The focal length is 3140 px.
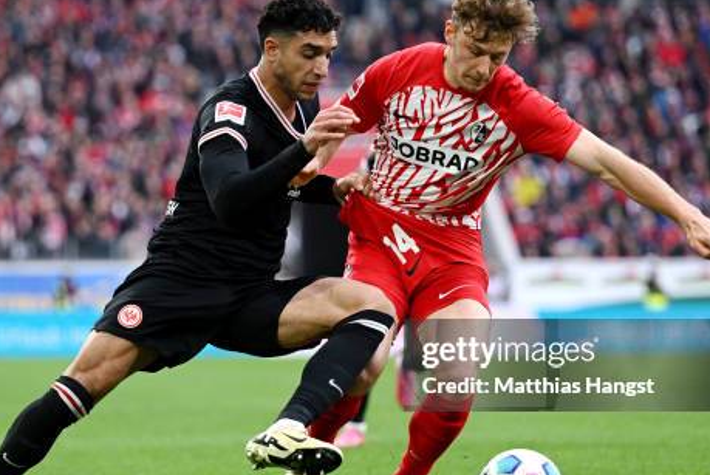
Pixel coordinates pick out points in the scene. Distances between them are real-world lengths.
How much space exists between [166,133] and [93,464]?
3759 cm

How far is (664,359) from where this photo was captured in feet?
53.9

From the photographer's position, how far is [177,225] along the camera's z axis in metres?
14.3

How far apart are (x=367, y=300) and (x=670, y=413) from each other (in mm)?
16928

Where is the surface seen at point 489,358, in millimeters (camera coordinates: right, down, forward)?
(619, 555, 14442)

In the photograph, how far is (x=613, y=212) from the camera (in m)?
55.7

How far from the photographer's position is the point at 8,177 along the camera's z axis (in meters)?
57.9

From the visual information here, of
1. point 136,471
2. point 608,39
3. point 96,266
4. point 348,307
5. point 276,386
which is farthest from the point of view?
point 608,39

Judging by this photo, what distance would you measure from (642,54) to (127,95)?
35.9 feet

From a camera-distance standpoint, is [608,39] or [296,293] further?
[608,39]

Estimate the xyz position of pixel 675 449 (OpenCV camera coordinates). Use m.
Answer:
(2.33, 1.55, 22.89)

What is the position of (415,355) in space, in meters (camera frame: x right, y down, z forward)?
(0.30, 0.59, 15.72)

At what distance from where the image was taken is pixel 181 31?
64681 millimetres

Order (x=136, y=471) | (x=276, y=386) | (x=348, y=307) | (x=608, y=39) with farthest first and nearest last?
(x=608, y=39) > (x=276, y=386) > (x=136, y=471) > (x=348, y=307)

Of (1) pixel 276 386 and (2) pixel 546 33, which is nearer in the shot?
(1) pixel 276 386

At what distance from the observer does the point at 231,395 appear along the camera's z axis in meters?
35.2

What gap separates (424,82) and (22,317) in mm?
34787

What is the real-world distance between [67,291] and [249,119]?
125 feet

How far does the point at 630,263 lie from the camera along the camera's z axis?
51.7 meters

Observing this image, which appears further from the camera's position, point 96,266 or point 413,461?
point 96,266

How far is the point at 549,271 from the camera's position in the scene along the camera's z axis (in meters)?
51.6

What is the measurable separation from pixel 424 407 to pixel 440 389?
276 mm

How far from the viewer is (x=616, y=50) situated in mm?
65346
